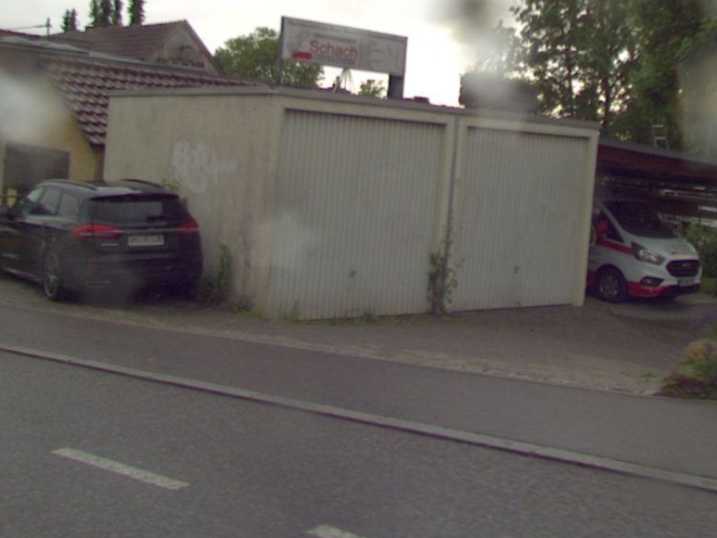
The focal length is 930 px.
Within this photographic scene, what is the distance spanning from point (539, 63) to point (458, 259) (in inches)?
1052

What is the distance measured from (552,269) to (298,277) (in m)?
4.66

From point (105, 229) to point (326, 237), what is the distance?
9.06ft

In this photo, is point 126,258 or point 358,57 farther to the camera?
point 358,57

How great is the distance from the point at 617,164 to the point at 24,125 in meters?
11.6

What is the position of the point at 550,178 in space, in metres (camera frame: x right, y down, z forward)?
(3.00, -1.37, 14.24)

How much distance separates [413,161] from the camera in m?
12.7

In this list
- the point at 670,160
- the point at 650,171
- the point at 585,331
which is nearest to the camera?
the point at 585,331

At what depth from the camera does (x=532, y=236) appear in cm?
1419

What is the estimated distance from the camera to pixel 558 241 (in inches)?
571

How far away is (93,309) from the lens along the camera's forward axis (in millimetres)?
11077

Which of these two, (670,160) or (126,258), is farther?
(670,160)

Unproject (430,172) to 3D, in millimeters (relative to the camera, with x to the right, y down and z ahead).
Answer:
(1027, -1307, 12862)

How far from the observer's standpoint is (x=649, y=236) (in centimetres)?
1738

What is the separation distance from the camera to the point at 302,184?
11.7 metres

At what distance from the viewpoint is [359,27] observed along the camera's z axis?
494 inches

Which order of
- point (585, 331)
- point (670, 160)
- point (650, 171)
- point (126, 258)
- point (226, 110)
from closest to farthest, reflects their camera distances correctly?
point (126, 258) → point (226, 110) → point (585, 331) → point (670, 160) → point (650, 171)

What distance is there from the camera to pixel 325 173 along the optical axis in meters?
11.9

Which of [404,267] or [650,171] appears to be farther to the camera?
[650,171]

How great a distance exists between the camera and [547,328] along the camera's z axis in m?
13.2

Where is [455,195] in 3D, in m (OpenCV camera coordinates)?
(1.39, -1.02, 13.09)

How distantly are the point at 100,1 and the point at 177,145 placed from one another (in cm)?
5086

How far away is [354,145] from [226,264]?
2.25 metres
